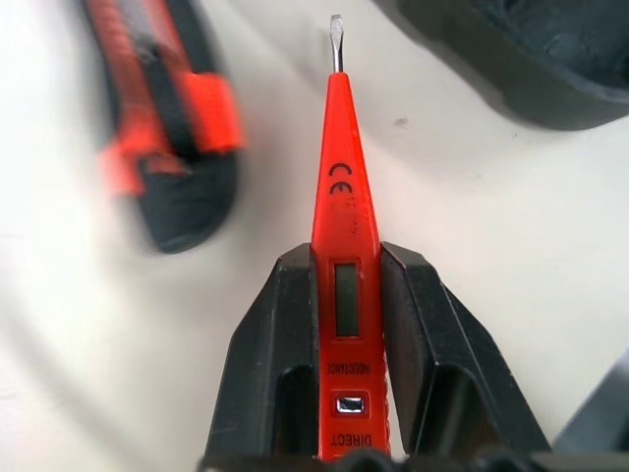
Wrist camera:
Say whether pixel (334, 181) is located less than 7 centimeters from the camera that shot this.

no

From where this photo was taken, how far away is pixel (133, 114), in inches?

4.5 inches

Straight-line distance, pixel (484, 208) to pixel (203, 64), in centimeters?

9.6 centimeters

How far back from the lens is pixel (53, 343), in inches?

4.5 inches

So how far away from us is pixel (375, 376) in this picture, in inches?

3.4 inches

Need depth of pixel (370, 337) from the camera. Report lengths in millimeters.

87 millimeters

